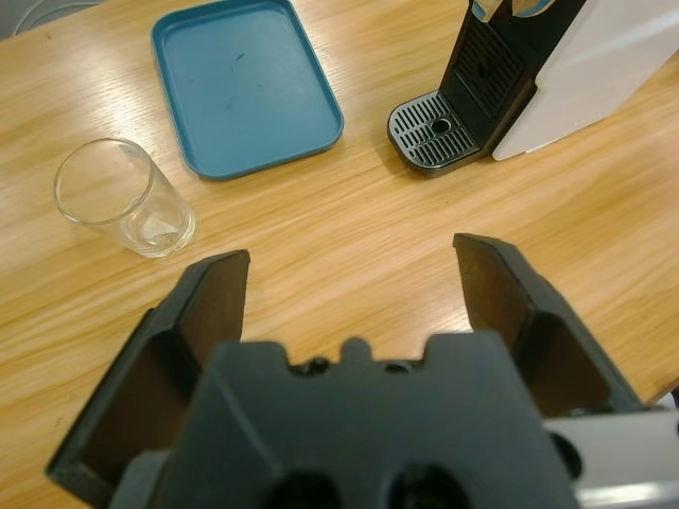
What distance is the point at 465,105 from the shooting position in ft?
1.020

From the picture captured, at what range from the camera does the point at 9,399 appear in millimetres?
258

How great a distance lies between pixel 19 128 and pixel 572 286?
1.980 feet

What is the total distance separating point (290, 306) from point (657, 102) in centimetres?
51.9

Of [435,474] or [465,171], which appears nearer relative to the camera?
[435,474]

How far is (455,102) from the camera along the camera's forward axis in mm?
320

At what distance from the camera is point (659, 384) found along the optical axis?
28.8cm

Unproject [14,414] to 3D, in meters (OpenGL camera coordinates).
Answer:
(-0.282, -0.118, -0.255)

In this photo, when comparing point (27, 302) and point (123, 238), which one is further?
point (27, 302)

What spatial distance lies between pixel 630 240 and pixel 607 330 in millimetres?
106

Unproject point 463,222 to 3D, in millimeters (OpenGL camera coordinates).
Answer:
(120, 54, -324)

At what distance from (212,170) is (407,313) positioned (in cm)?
24.5

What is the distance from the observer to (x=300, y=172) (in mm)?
331

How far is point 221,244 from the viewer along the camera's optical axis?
305 mm

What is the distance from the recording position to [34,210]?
304 mm

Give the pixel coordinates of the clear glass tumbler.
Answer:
[123, 197]

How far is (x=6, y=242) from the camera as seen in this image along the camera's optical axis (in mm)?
294

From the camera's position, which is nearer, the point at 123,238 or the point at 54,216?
the point at 123,238
